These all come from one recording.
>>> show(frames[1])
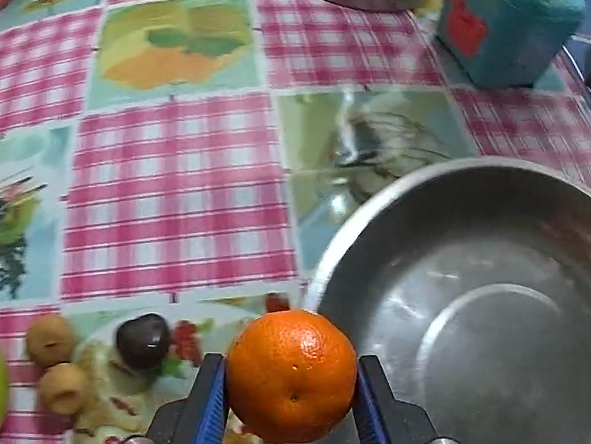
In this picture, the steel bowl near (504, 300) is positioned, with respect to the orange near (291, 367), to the right.
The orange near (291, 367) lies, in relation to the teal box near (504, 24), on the left side of it in the image.
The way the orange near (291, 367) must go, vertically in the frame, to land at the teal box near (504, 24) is up.
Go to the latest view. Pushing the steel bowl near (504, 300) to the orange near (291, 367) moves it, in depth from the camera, closer
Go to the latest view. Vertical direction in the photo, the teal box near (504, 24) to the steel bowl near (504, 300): down.
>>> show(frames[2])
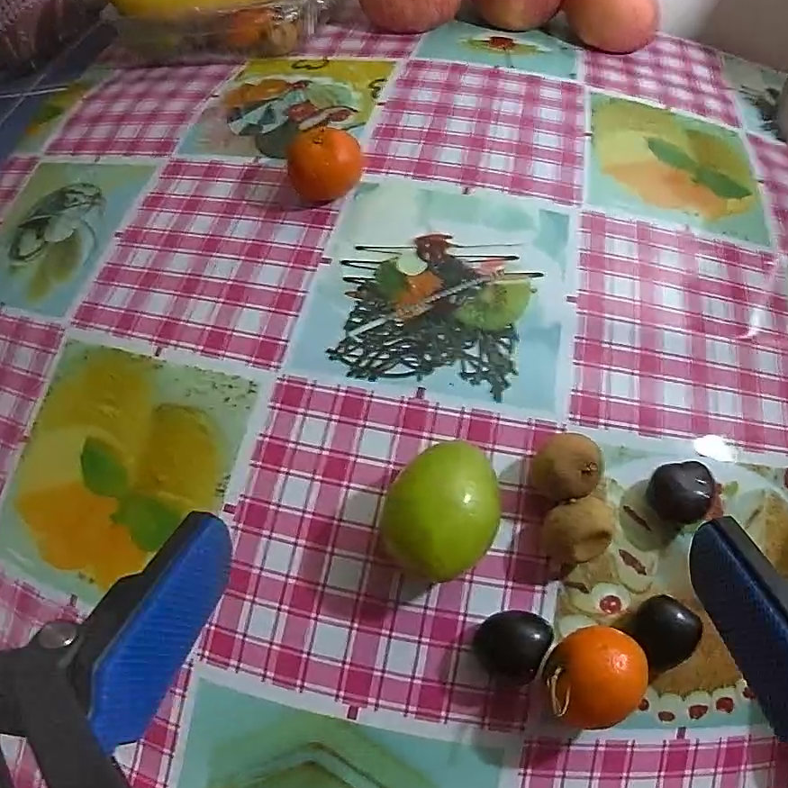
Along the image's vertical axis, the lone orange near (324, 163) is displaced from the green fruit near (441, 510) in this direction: up.
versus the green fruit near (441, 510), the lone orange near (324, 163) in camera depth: farther
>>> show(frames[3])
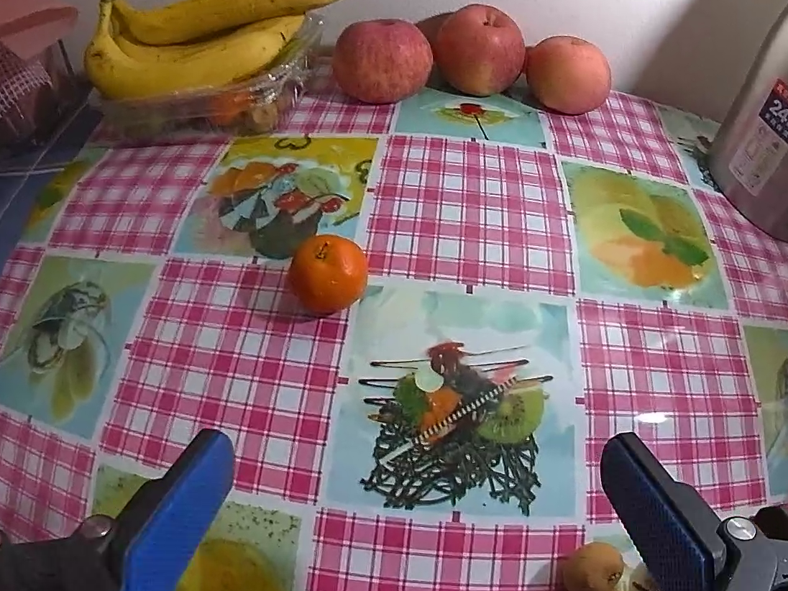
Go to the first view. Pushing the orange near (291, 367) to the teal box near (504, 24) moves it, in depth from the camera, farther
